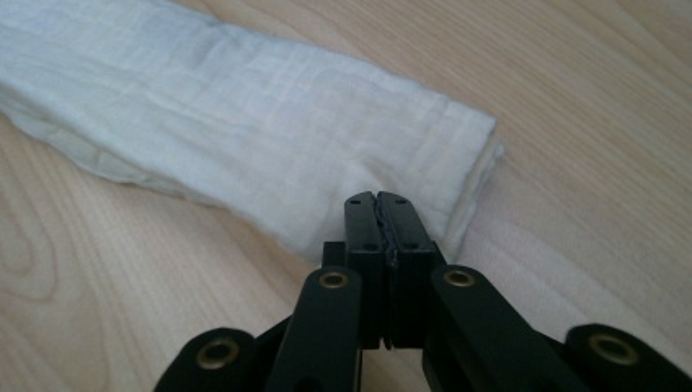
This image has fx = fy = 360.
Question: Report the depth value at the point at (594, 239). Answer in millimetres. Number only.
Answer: 113

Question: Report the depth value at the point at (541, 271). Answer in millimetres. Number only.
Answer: 110

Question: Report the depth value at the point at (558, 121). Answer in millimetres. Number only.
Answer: 130

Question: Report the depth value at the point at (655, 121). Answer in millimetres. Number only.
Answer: 129

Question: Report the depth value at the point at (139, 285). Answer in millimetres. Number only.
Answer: 112

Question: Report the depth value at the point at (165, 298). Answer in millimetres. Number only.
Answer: 110

